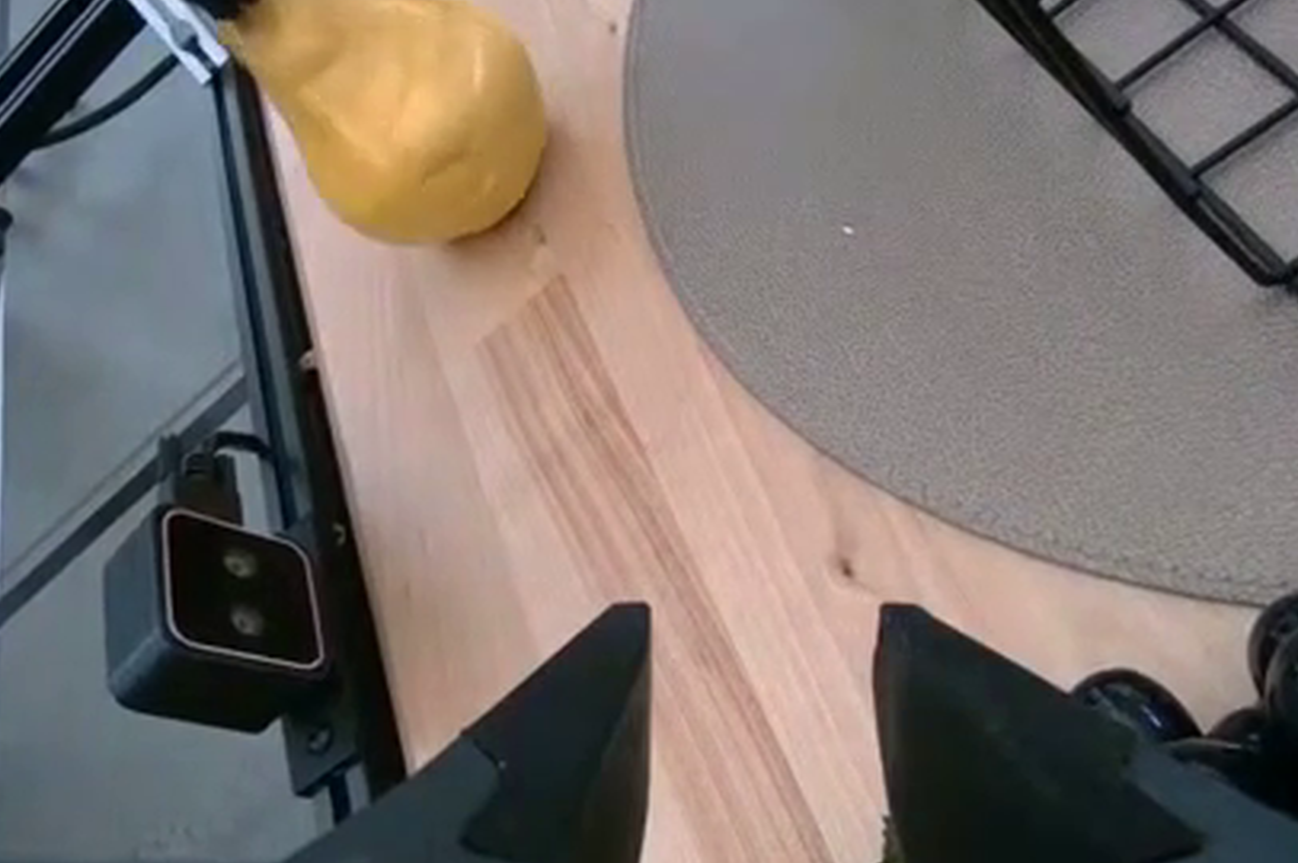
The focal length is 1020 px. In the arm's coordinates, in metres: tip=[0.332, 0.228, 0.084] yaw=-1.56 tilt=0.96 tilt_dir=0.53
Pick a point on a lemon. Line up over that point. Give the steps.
Lemon: at (398, 110)
Where the gripper would land: (1039, 750)
Offset right in the image ~ -0.125 m
Offset up in the image ~ 0.169 m
Image right, in the arm's axes = (cos(yaw), sin(yaw)) = (cos(-1.56), sin(-1.56)) = (0.011, -1.000)
Image up, in the arm's axes = (-sin(yaw), cos(yaw)) = (1.000, 0.011)
Move = offset right * image right + offset up * image up = -0.125 * (0.011, -1.000) + 0.169 * (1.000, 0.011) = (0.168, 0.127) m
Target = tip + move = (0.332, 0.228) + (0.168, 0.127) = (0.500, 0.355) m
Length of the move = sqrt(0.168**2 + 0.127**2) = 0.211 m
Lined up before the move (within 0.02 m)? 0.211 >= 0.02, so no
